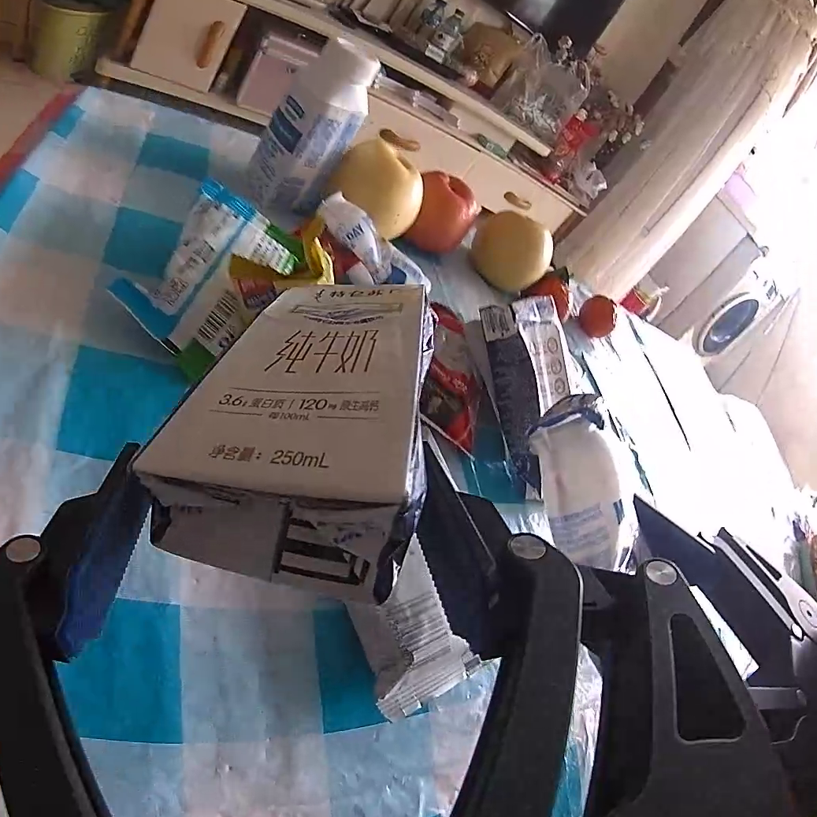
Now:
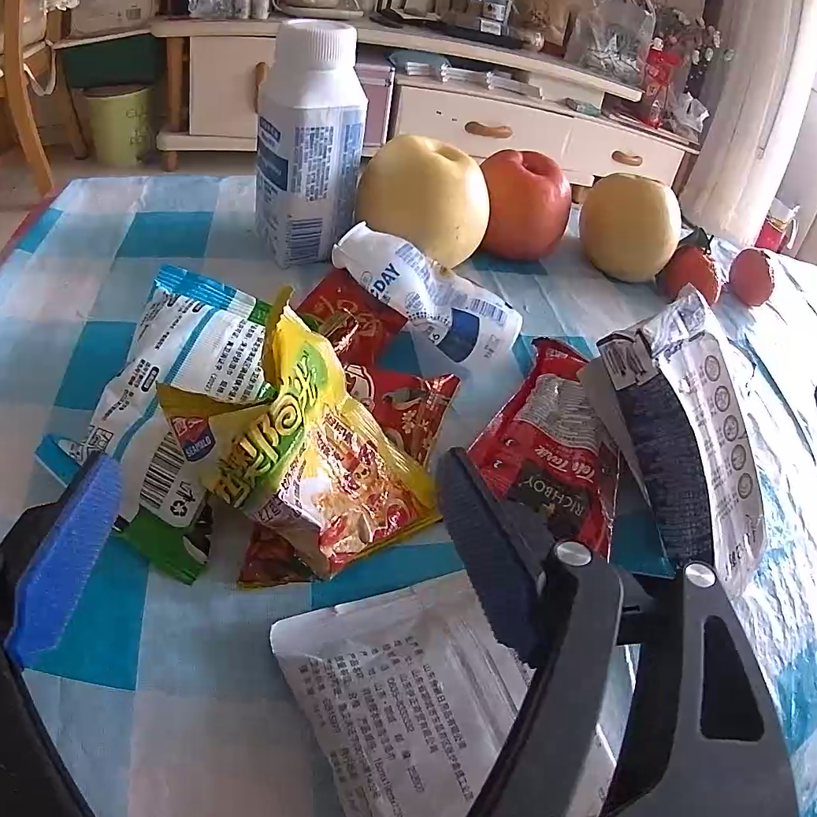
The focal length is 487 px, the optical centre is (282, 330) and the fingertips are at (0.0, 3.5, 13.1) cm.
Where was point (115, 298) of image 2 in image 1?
[138, 193]
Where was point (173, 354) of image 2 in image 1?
[223, 241]
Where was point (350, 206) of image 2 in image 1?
[327, 178]
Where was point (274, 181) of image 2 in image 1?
[284, 144]
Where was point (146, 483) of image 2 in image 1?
[207, 321]
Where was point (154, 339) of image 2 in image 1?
[208, 227]
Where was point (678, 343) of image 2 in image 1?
[533, 322]
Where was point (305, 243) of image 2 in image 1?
[287, 194]
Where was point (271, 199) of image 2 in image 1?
[275, 156]
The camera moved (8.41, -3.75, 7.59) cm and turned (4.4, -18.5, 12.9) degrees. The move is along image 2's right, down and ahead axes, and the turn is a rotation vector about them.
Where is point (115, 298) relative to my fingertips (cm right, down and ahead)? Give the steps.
In image 1: (138, 193)
Lens distortion: small
With the camera's turn undone = (138, 193) rotated by (-4.4, 18.5, -12.9) degrees = (278, 254)
Parallax in x = 278 - 115 = 163 px
Pixels from centre = 278 - 282 = -4 px
Depth = (focal length × move right - pixels from centre × move ahead) / parallax = (487 × 8.41 - (-4) × 7.59) / 163 = (4095.67 - (-30.36)) / 163 = 4126.03 / 163 = 25.3 cm
Right of the camera ≈ -9.1 cm
Down from the camera ≈ -1.7 cm
From the fingertips = (right, down, depth) - fingertips = (-9.1, -1.7, 25.3) - (0.0, 3.5, 13.1) = (-9.1, -5.2, 12.2) cm
Between the fingers? no
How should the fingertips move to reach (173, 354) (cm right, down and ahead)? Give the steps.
In image 1: (223, 241)
Lens distortion: small
With the camera's turn undone = (223, 241) rotated by (-4.4, 18.5, -12.9) degrees = (366, 276)
Parallax in x = 366 - 173 = 193 px
Pixels from centre = 366 - 282 = 84 px
Depth = (focal length × move right - pixels from centre × move ahead) / parallax = (487 × 8.41 - 84 × 7.59) / 193 = (4095.67 - 637.56) / 193 = 3458.11 / 193 = 17.9 cm
Right of the camera = (x - centre x) × depth / focal length = (173 - 282) × 17.9 / 487 = -4.0 cm
Down from the camera = (y - centre y) × depth / focal length = (354 - 330) × 17.9 / 487 = 0.9 cm
From the fingertips = (right, down, depth) - fingertips = (-4.0, 0.9, 17.9) - (0.0, 3.5, 13.1) = (-4.0, -2.6, 4.8) cm
Between the fingers? no
